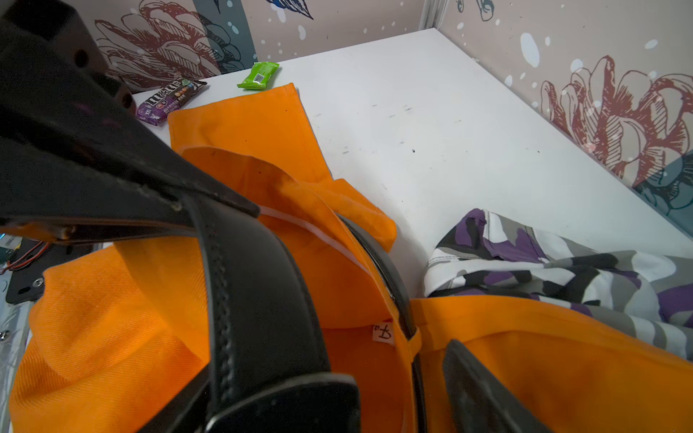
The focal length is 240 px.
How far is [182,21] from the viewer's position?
46.6 centimetres

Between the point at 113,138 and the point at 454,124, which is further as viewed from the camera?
the point at 454,124

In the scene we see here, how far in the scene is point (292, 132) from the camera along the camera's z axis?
0.406 metres

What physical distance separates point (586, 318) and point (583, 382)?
43 mm

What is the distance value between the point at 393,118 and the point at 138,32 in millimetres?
499

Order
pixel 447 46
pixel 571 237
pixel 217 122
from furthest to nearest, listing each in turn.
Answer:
pixel 447 46, pixel 217 122, pixel 571 237

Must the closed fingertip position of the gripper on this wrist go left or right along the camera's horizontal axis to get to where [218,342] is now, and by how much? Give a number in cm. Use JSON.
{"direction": "left", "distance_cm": 3.0}

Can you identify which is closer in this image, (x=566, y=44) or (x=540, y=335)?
(x=540, y=335)

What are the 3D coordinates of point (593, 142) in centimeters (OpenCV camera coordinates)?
(43.0, -11.5, 41.9)

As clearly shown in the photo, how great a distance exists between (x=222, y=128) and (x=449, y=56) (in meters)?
0.499

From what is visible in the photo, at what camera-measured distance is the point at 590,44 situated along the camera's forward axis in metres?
0.389

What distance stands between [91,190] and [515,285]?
270 millimetres

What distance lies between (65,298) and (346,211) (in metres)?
0.245

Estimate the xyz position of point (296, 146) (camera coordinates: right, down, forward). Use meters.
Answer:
(-0.077, -0.101, 0.390)

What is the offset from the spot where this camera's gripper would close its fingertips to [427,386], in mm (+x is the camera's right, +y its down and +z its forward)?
(65, 78, 98)

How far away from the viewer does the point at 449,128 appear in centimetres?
42.2

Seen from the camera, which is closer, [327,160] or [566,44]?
[327,160]

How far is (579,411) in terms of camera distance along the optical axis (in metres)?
0.159

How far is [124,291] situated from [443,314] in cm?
28.2

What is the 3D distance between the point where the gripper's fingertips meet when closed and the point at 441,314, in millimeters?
144

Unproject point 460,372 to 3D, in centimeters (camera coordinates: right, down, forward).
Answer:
(3.9, 5.0, 8.2)

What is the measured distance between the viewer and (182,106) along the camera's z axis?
44.2cm

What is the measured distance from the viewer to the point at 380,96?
0.464 m

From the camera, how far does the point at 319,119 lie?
16.92 inches

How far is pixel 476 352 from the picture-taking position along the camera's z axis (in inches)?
7.36

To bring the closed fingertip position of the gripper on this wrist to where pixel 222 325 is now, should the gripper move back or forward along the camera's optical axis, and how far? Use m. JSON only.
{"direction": "back", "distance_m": 0.037}

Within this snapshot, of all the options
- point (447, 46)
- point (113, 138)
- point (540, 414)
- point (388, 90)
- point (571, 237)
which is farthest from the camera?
point (447, 46)
